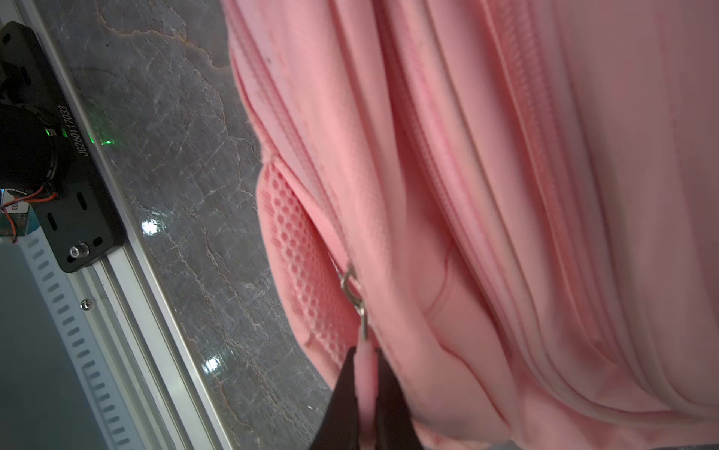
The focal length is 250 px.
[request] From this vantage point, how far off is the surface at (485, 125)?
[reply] 0.069 meters.
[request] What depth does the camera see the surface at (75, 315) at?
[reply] 0.246 meters.
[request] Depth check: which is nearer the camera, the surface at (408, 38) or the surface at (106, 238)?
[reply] The surface at (408, 38).
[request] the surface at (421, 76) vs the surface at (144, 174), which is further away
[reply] The surface at (144, 174).
